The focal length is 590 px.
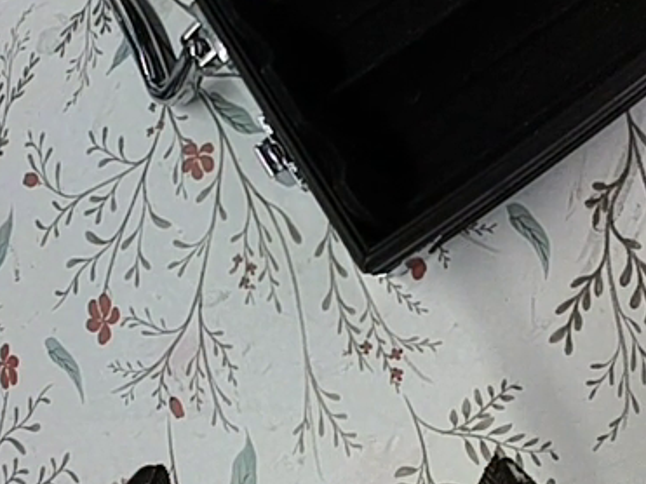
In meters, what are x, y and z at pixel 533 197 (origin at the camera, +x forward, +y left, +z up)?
(0.176, -0.065, 0.013)

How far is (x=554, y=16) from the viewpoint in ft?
0.567

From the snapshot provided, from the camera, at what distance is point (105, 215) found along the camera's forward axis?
0.230 meters

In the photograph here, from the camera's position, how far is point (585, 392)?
0.163 m

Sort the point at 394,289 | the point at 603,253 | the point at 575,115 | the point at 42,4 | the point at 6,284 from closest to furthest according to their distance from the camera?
the point at 575,115, the point at 603,253, the point at 394,289, the point at 6,284, the point at 42,4

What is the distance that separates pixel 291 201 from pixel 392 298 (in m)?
0.049

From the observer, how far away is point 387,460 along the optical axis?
0.180 meters

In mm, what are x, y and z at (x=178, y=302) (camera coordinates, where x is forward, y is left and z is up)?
(212, 53, -22)

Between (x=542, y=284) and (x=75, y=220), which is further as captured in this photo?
(x=75, y=220)

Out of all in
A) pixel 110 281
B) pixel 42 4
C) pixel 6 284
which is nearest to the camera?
pixel 110 281

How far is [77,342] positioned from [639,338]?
205mm

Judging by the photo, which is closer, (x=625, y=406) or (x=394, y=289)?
(x=625, y=406)

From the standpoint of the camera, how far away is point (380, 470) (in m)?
0.180

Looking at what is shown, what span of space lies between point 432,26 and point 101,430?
0.191 meters

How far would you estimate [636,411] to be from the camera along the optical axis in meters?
0.157

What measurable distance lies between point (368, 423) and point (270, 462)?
0.121 ft

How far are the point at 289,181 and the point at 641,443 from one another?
0.144 meters

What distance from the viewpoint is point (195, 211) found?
0.216 metres

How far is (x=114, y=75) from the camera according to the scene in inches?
9.45

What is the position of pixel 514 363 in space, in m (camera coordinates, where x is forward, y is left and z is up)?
(0.171, -0.058, -0.037)

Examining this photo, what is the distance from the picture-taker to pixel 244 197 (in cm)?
20.9
